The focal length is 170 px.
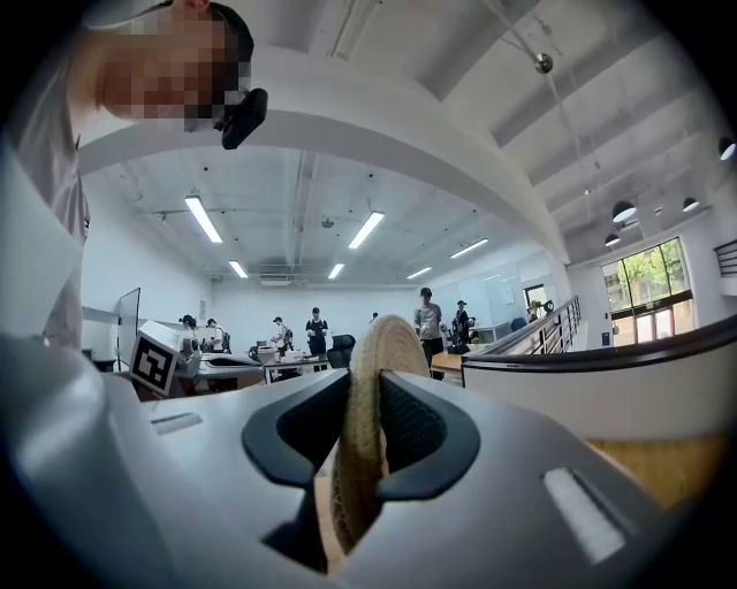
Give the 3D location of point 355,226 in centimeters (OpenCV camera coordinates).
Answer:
(-30.1, -158.7, 424.0)

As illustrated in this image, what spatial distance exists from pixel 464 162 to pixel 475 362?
55.11 inches

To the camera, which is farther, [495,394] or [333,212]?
[333,212]

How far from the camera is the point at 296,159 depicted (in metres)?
2.002

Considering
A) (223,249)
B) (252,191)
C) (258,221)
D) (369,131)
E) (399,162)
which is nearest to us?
(369,131)

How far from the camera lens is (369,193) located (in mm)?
3189

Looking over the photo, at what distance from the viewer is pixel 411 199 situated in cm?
347.2

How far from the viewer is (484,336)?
437.2cm

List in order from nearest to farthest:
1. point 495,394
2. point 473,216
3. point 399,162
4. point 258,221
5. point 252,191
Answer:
point 495,394
point 399,162
point 252,191
point 258,221
point 473,216

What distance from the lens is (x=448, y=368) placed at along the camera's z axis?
1.458 m

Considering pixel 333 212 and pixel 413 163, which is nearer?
pixel 413 163

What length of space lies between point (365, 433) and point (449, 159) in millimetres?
1421

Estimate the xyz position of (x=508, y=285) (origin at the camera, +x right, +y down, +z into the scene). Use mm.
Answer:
(4191, -84, 4331)

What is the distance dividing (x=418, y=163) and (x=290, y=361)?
3.001 meters

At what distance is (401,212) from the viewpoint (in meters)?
3.891

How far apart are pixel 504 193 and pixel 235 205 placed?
4023mm

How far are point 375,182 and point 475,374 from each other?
3277 millimetres

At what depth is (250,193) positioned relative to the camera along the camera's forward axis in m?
2.432

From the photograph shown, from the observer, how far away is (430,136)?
94.8cm

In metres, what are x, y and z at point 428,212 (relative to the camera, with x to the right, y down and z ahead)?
(1.526, -1.893, 3.959)

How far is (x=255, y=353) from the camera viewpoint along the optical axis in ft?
8.219

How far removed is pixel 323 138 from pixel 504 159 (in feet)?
10.403

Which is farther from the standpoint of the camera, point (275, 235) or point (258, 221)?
point (275, 235)
